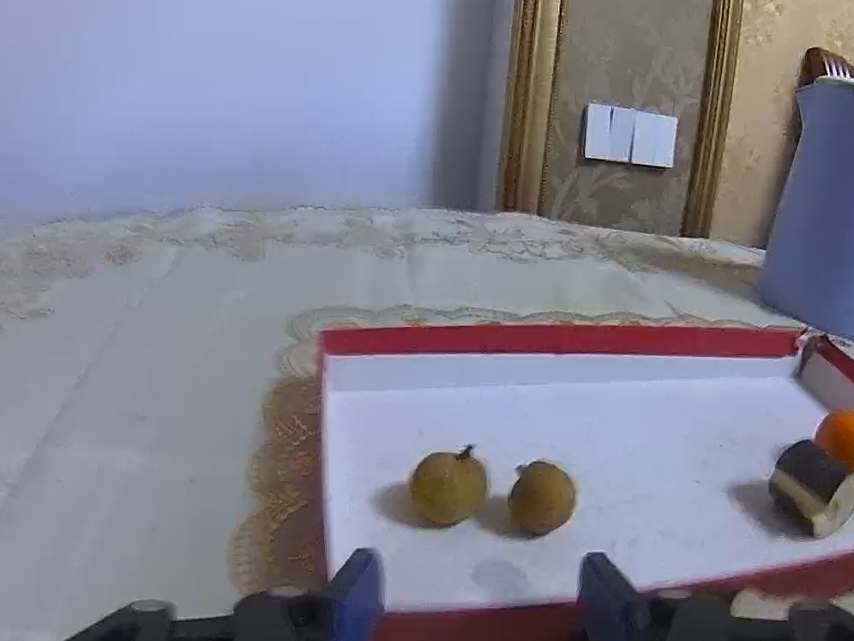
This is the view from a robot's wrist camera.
Prompt: Tell me which is wider in reality: the round brown fruit at (449, 480) or the blue kettle.
Response: the blue kettle

Prompt: In camera depth, does carrying the blue kettle to the round brown fruit at (449, 480) take it farther from the lens or closer to the lens?
Response: closer

Prompt: Getting the blue kettle to the tray at (669, 426) means moving it which way on screen, right or left?
Response: left

Prompt: in the frame, does the tray at (669, 426) sit left or right of the round brown fruit at (449, 480)?
Response: right

Prompt: In image coordinates, must the blue kettle move up or down to reach the tray at (669, 426)?
Response: down

Prompt: Tell me whether the blue kettle has to head closer to the camera or farther from the camera to reach the tray at (669, 426).
Response: closer

Prompt: With respect to the picture, does the round brown fruit at (449, 480) head down or up to reach the blue kettle?
Response: up

